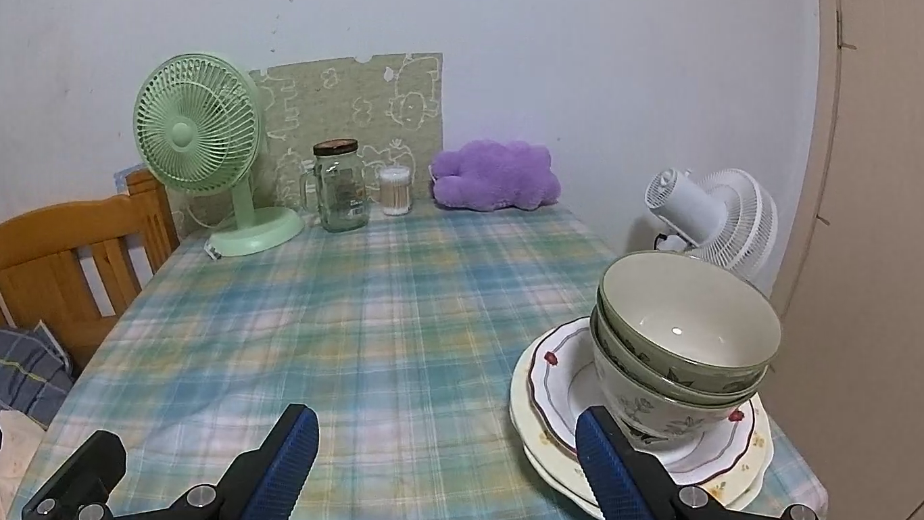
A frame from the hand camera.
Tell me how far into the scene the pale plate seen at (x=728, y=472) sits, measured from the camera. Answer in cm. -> approximately 20.2 cm
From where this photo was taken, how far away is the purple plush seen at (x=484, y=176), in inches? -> approximately 27.2 in
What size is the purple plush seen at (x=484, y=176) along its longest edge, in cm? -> approximately 21.4 cm
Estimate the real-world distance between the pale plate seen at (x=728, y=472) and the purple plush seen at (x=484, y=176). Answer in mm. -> approximately 597 mm
